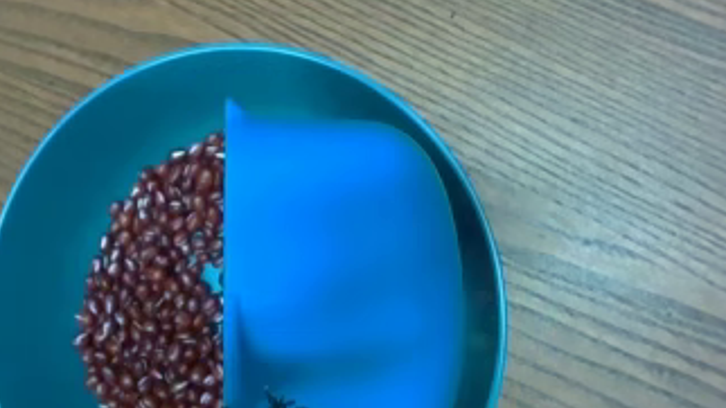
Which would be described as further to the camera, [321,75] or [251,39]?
[251,39]

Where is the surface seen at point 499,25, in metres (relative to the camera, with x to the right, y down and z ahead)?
(0.057, -0.077, 0.325)

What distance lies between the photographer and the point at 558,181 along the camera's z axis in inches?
12.42

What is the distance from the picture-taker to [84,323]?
0.874ft

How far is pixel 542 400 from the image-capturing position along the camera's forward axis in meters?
0.307

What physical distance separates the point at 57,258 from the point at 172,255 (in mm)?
43

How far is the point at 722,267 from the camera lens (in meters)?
0.306

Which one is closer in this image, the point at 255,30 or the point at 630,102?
the point at 630,102

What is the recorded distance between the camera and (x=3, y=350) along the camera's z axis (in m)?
0.231

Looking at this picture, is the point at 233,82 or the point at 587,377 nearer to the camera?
the point at 233,82

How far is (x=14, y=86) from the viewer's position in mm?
348

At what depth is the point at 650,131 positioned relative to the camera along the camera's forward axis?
314mm

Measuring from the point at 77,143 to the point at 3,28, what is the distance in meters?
0.153

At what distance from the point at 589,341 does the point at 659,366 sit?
0.027 meters

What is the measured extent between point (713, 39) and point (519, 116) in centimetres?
8.1

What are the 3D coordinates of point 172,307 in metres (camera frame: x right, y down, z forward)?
(-0.073, 0.040, 0.272)

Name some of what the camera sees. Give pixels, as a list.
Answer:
- small blue scoop [341,294]

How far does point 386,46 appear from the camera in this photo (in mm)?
329
